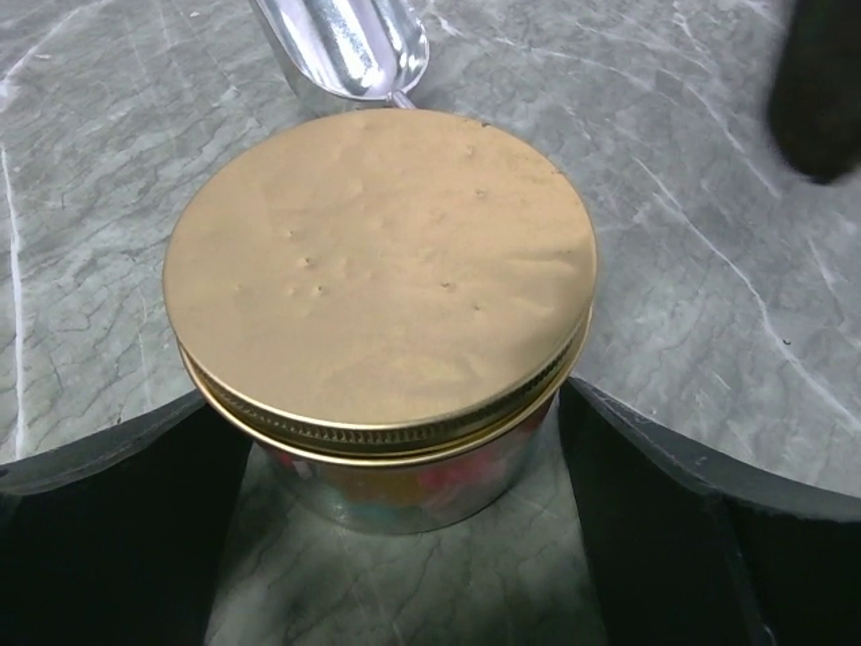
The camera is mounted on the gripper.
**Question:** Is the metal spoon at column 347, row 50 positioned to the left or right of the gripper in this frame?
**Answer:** left

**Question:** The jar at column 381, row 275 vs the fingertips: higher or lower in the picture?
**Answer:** higher

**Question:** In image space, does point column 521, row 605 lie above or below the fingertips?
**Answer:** below

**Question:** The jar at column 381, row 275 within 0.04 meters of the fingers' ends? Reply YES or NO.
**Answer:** NO

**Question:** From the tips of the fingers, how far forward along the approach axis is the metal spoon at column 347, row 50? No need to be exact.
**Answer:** 15 centimeters

